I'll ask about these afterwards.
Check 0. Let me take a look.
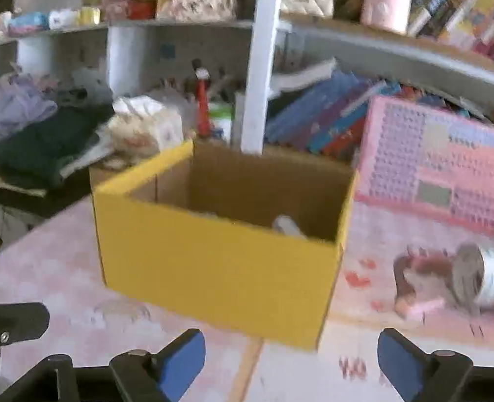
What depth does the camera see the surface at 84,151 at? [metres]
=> 0.641
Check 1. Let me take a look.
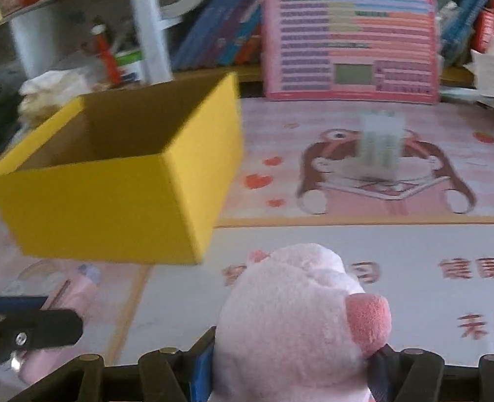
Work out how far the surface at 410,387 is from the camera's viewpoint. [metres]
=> 0.069
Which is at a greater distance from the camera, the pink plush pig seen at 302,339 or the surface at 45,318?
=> surface at 45,318
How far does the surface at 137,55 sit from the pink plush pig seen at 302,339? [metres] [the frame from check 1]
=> 0.796
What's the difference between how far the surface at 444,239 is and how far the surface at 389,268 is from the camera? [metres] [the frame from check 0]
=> 0.096
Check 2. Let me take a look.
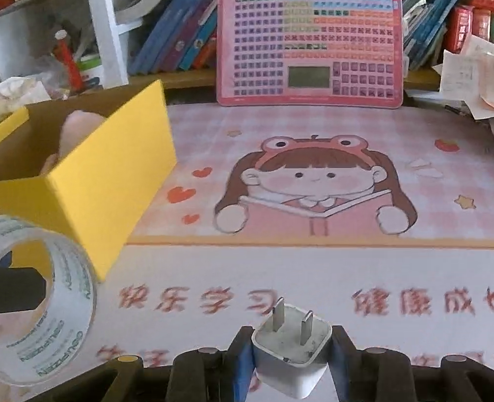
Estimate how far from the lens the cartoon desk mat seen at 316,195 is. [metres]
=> 0.385
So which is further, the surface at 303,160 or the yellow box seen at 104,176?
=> surface at 303,160
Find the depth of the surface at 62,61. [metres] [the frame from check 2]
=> 0.718
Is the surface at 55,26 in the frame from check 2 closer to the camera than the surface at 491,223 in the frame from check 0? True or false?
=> false
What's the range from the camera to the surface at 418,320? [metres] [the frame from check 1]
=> 0.253
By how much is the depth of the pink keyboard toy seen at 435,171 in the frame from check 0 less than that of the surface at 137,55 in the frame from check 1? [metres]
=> 0.123
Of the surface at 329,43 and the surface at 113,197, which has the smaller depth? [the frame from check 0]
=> surface at 113,197
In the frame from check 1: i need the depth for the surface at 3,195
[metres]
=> 0.330
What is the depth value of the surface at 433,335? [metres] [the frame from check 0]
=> 0.348
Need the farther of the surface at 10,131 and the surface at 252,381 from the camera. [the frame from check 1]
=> surface at 10,131
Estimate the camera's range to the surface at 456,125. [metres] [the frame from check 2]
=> 0.505
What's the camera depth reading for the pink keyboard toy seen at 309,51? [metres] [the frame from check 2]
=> 0.573
